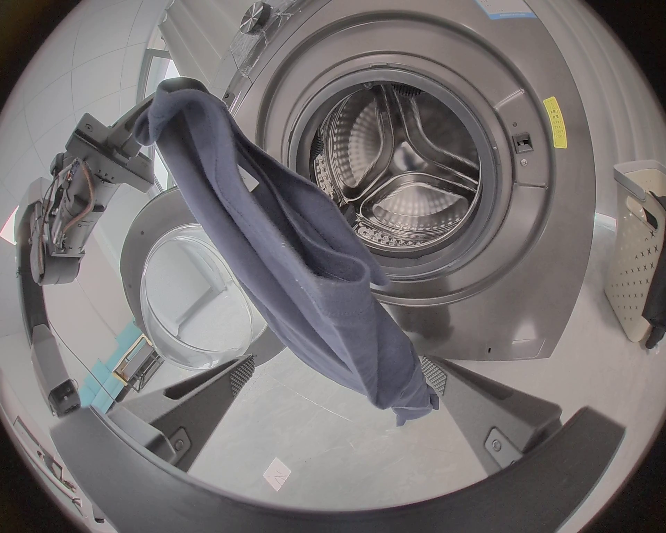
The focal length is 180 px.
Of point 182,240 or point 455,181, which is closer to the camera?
point 182,240

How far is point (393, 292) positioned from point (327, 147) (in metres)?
0.47

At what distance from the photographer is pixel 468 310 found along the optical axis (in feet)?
0.89

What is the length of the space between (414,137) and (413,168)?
0.09 meters

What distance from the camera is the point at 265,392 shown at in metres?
0.61

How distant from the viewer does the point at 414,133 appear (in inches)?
14.33

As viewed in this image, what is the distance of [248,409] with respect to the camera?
0.56 meters

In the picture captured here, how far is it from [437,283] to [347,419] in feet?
1.43

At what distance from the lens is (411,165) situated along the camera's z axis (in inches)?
16.80

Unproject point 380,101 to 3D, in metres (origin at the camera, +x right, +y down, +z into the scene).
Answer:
(0.121, -0.425, 0.359)

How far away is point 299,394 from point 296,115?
2.481 ft

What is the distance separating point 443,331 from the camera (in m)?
0.34

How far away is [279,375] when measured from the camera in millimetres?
664

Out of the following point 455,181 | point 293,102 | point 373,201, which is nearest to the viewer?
point 293,102

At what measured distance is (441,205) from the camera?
45.1cm

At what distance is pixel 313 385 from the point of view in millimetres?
555

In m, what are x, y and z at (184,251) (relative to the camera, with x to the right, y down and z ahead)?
(-0.282, -0.026, 0.278)

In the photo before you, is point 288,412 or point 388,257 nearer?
point 388,257

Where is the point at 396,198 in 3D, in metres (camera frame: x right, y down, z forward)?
(0.190, -0.206, 0.516)

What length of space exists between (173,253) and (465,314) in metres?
0.56

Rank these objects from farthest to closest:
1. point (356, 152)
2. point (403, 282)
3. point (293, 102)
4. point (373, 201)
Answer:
point (373, 201)
point (356, 152)
point (403, 282)
point (293, 102)

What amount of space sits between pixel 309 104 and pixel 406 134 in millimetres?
303

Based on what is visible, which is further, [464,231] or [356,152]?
[356,152]
